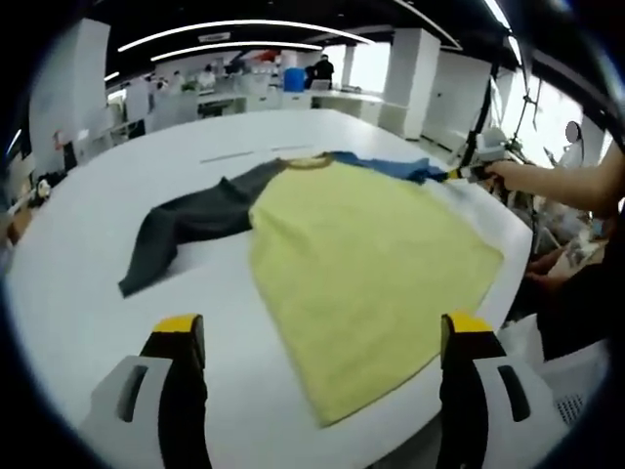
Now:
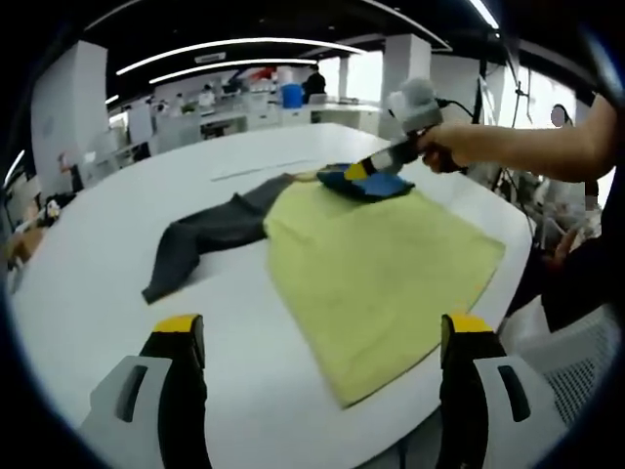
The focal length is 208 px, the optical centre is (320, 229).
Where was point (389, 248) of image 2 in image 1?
[383, 250]
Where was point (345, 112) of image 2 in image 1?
[347, 100]
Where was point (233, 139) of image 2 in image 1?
[229, 120]
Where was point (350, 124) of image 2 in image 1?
[350, 112]
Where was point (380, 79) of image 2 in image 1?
[385, 71]
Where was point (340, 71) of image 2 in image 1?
[345, 59]
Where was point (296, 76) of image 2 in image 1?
[300, 61]
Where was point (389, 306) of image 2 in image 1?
[379, 316]
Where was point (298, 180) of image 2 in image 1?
[291, 167]
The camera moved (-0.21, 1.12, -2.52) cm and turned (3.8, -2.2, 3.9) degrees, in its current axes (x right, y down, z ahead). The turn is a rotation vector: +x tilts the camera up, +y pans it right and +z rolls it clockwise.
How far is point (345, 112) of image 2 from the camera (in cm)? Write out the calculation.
In image 1: (347, 100)
Lens distortion: too large to triangulate
Depth: about 288.7 cm
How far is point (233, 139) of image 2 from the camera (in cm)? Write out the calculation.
In image 1: (229, 120)
Lens distortion: too large to triangulate
Depth: about 82.1 cm
